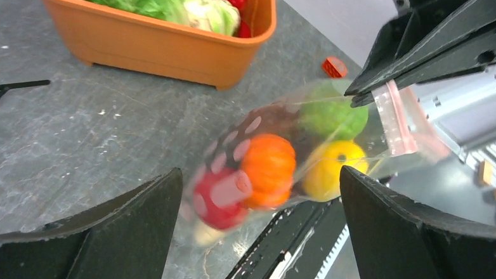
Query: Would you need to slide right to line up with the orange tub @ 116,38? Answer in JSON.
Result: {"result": false}
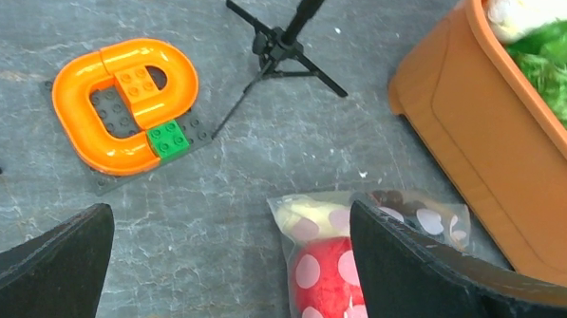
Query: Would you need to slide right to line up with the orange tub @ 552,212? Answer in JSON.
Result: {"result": true}
